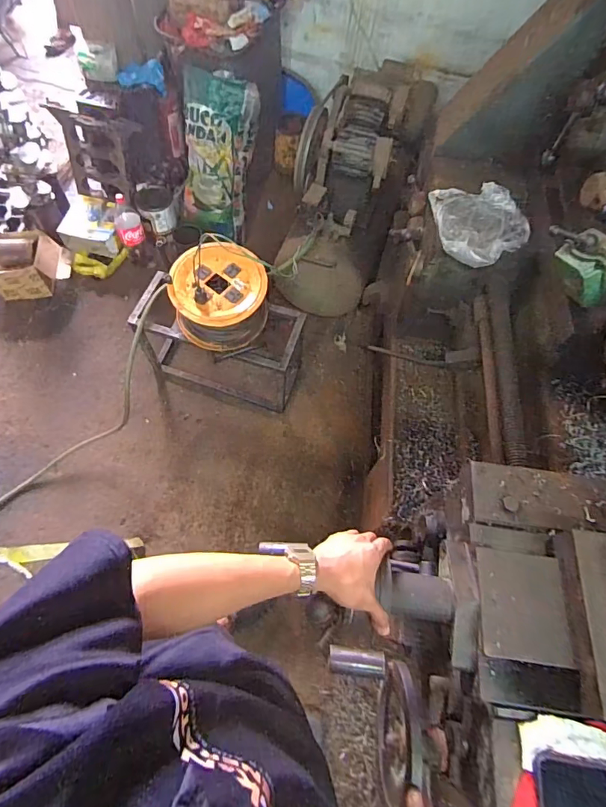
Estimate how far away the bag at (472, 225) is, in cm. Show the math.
Edges: (435, 225), (529, 225)
Physical span ≈ 21.7 cm
Span in the image = 529 - 435 = 94 px
Focal length ≈ 450 px
Depth = focal length · physical span / span in the image = 450 · 21.7 / 94 = 103.9 cm
